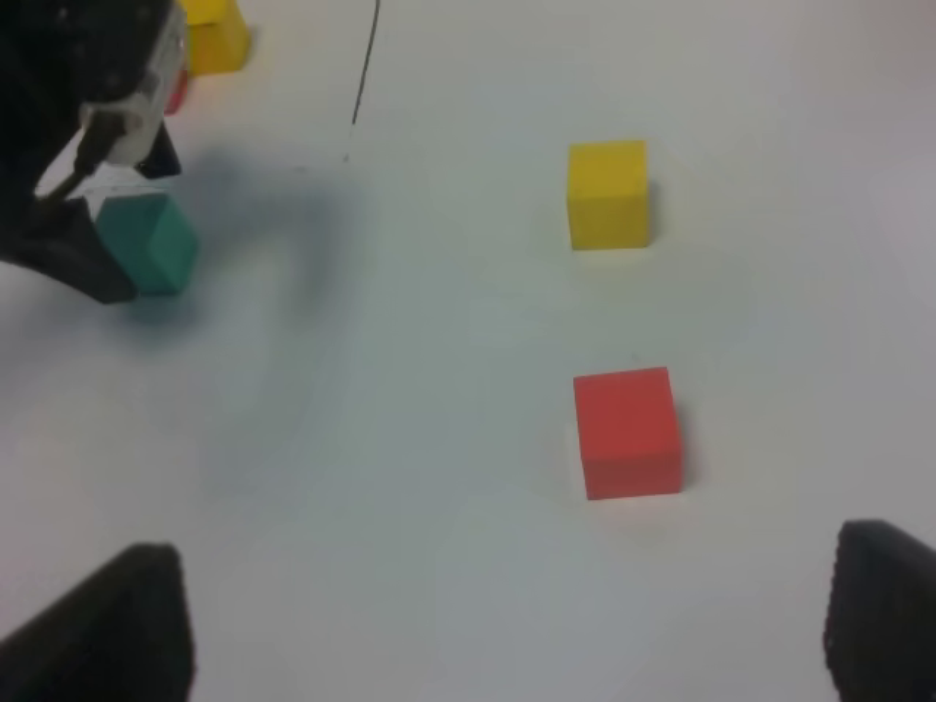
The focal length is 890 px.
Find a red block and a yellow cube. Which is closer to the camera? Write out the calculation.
Red block: pixel (629, 424), depth ≈ 36.6 cm
Yellow cube: pixel (609, 189), depth ≈ 44.5 cm
Compare the depths: 36.6 < 44.5
Closer to the camera: red block
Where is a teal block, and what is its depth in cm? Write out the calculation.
Pixel: (144, 230)
Endpoints: (119, 198), (185, 285)
Size in the image = √((185 - 119)² + (285 - 198)²) = 109 px
Real size ≈ 6.0 cm
Depth = focal length × real size / size in the image = 890 × 6.0 / 109 = 49.0 cm
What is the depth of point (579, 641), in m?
0.356
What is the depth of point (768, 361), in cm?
42.3
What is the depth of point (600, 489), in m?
0.383
